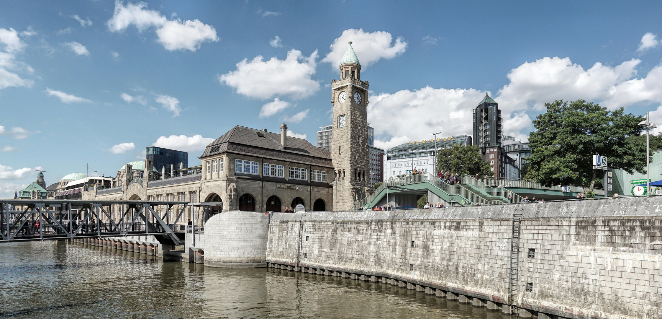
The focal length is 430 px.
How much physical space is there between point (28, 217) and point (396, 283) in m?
31.7

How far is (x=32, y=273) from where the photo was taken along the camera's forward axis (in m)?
39.1

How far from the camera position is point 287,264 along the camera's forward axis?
3938cm

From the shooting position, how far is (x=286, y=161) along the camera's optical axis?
59.8m

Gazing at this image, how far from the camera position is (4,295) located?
95.7 ft

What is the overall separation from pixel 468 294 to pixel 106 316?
19.8 m

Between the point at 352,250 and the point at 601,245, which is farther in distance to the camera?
the point at 352,250

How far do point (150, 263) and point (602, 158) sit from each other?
139ft

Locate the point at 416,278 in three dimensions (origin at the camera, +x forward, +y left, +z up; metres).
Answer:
(28.03, -5.55, -7.69)

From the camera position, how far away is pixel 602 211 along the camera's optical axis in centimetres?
1902

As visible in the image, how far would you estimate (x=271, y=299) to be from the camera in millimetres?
26984

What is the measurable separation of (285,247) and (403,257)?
13.9 metres

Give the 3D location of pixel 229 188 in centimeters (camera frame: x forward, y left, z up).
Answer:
(5178, 1209, -348)

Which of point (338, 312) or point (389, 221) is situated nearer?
point (338, 312)

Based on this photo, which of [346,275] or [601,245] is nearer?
[601,245]

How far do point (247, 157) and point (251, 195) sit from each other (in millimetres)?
5204

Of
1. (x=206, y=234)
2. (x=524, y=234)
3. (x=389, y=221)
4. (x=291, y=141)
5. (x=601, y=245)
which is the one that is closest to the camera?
(x=601, y=245)

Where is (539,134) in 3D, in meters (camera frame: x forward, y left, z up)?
(48.59, -23.41, 2.83)

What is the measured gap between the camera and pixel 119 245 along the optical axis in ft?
209

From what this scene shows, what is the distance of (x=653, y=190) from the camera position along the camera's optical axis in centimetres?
2981

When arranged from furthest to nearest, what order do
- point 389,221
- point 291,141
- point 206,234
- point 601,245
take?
point 291,141 → point 206,234 → point 389,221 → point 601,245

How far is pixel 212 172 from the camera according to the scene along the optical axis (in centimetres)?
5531

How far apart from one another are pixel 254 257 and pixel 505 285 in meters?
24.8
